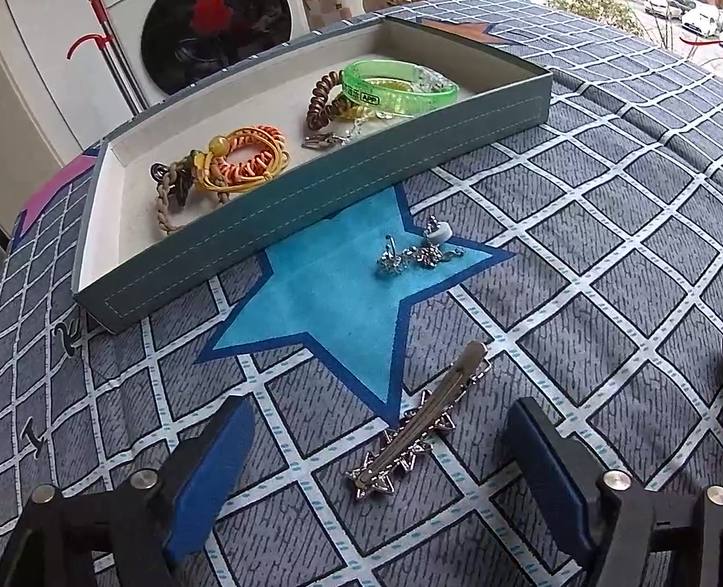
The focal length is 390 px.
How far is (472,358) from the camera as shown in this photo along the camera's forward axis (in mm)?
123

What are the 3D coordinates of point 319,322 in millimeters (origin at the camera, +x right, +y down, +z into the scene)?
(-17, 12, 155)

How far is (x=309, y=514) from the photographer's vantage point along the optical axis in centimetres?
11.2

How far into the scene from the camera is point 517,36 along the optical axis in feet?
1.07

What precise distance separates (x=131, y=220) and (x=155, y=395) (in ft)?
0.48

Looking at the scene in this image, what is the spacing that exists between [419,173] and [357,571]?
0.608 ft

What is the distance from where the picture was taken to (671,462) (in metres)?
0.09

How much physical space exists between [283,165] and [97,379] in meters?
0.16

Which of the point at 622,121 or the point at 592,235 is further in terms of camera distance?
the point at 622,121

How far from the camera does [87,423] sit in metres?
0.15

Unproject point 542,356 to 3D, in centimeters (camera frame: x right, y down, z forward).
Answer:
(6.5, 2.3, 12.7)

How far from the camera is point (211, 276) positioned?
182 millimetres

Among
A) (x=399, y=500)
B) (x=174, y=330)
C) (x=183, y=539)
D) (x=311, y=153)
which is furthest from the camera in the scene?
(x=311, y=153)

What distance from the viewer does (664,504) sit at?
0.06 metres

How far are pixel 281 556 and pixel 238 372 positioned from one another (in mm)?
73

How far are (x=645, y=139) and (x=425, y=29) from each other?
20.1 cm

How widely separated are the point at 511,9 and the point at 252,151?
44.7 centimetres

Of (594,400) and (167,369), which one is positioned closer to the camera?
(594,400)

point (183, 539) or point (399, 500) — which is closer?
point (183, 539)

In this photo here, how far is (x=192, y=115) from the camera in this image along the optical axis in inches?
11.72

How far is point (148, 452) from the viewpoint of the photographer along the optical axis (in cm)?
13.1

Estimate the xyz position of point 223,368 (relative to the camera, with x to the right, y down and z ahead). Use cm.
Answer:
(-5.7, 3.1, 15.0)

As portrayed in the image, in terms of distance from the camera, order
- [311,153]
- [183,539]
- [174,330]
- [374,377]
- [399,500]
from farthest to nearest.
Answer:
[311,153] > [174,330] > [374,377] > [399,500] > [183,539]
